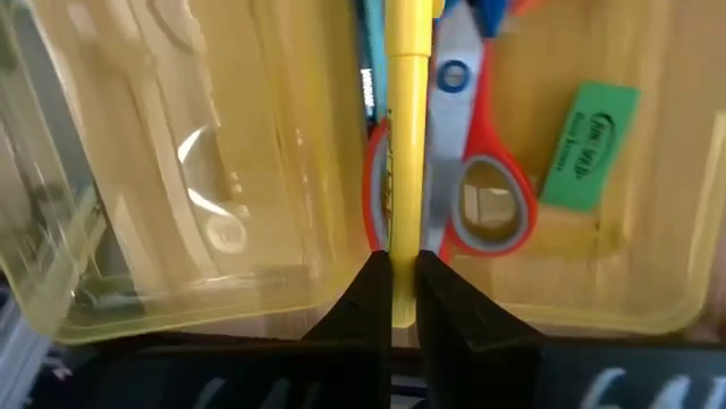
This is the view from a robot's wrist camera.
(1) If we want the yellow pen near column 407, row 103 and the green eraser near column 588, row 145 less likely to touch, which way should the yellow pen near column 407, row 103 be nudged sideways in the picture, right or left?
Solution: left
(2) To bring the camera into contact with one of the green eraser near column 588, row 145 or the yellow pen near column 407, row 103, which needs more travel?
Solution: the green eraser
